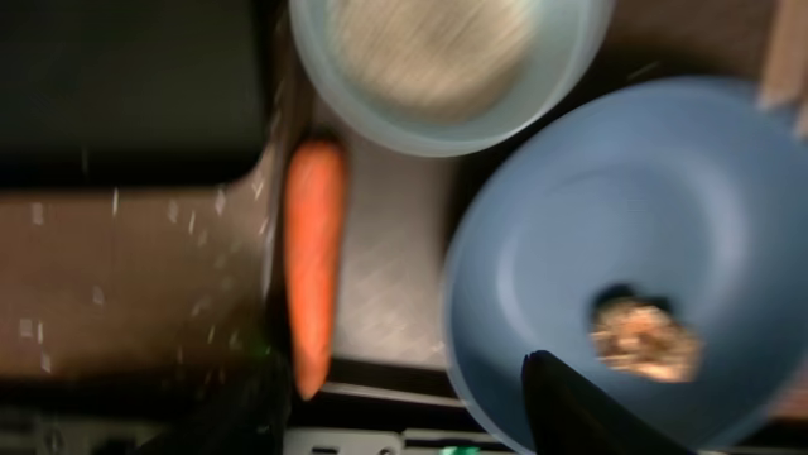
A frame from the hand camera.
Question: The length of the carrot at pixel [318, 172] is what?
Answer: Probably 14 centimeters.

